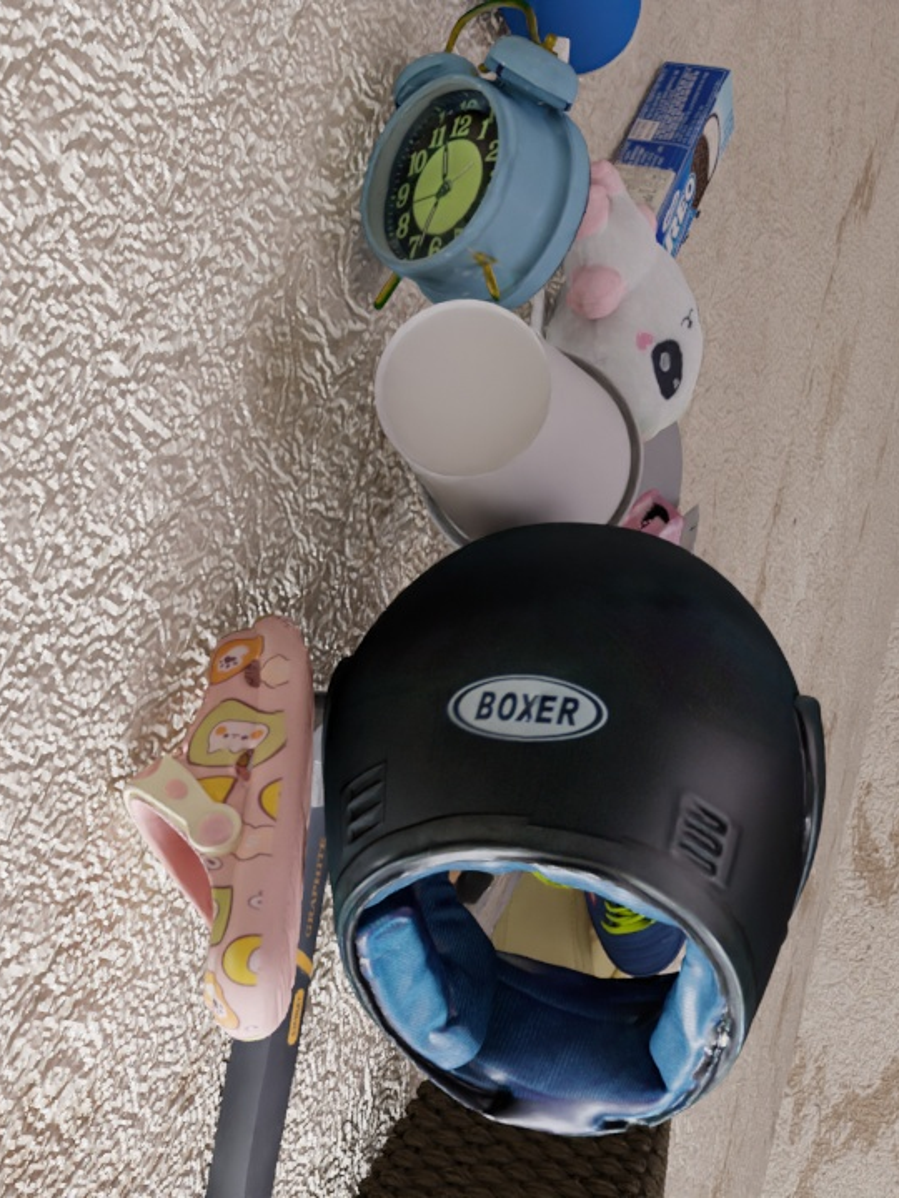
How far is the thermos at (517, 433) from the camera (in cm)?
79.5
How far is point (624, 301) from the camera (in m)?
0.926
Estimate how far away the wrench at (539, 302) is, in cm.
89.3
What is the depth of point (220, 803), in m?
0.638
